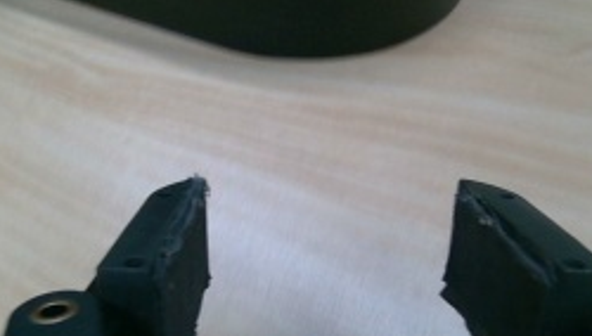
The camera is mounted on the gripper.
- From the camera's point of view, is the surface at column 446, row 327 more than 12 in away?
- nope
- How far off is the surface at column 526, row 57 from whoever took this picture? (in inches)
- I'd say 7.7 in.
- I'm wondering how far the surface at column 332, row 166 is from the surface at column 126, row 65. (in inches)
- ~3.4 in
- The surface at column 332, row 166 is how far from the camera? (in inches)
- The depth is 6.4 in.
